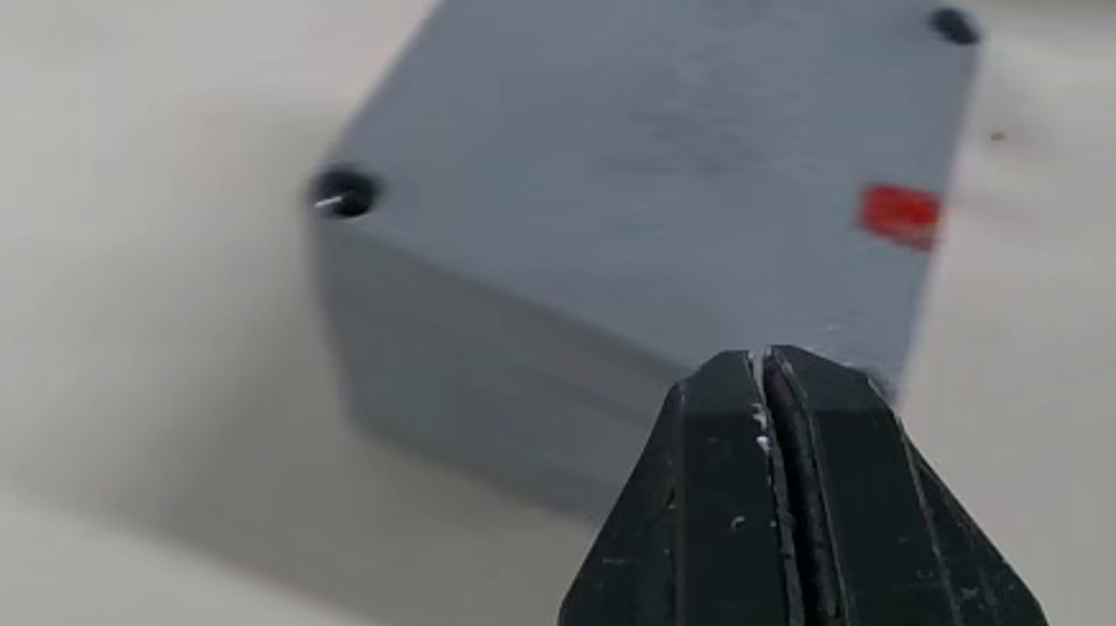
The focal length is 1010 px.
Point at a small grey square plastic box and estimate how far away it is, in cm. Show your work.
Position in the image: (609, 169)
Endpoints: (372, 99), (912, 322)
Span in the image = √((912 - 372)² + (322 - 99)²) = 584 px
True span ≈ 7.1 cm
Depth = focal length × true span / span in the image = 1010 × 7.1 / 584 = 12.3 cm
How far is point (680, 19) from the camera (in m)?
0.139
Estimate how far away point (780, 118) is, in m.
0.134
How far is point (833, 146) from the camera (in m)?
0.134
